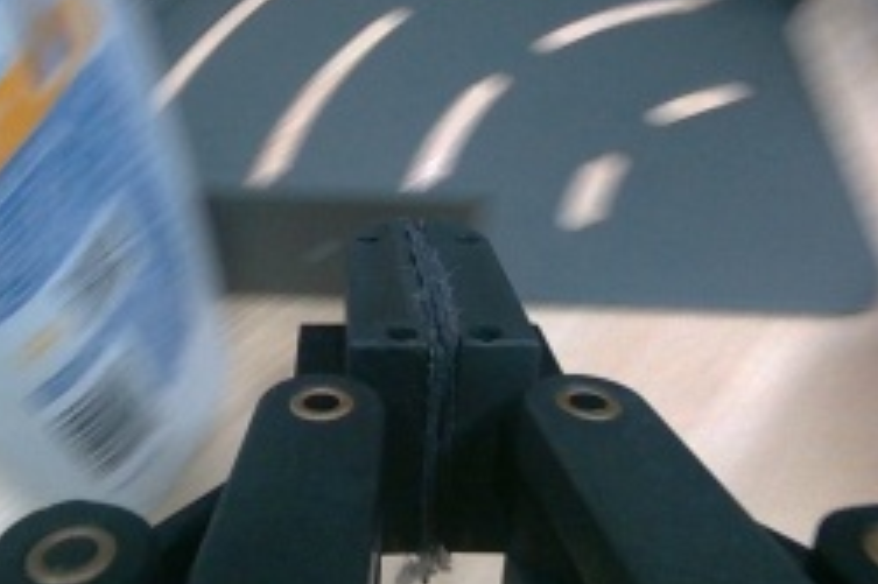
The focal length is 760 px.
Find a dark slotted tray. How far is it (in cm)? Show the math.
Location: (557, 96)
Edge pixels: (173, 75), (795, 75)
Size in the image = 795 - 173 = 622 px
Actual size: about 17.9 cm
Distance from the camera = focal length * actual size / size in the image = 760 * 17.9 / 622 = 21.9 cm
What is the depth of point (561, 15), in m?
0.232
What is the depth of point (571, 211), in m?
0.190
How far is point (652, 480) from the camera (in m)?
0.063
